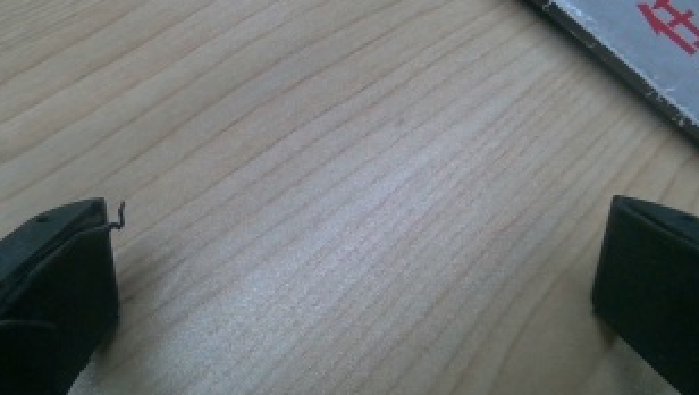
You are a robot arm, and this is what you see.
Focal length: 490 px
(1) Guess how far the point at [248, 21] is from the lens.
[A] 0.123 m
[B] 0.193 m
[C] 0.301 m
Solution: A
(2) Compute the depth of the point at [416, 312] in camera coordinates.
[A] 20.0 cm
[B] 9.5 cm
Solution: B
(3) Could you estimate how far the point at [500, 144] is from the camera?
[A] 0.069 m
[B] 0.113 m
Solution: B
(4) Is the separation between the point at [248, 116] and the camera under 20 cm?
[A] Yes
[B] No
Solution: A
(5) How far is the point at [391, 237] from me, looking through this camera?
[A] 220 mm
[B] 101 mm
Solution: B
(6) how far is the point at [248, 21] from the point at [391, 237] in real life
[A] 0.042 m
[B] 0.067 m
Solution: B
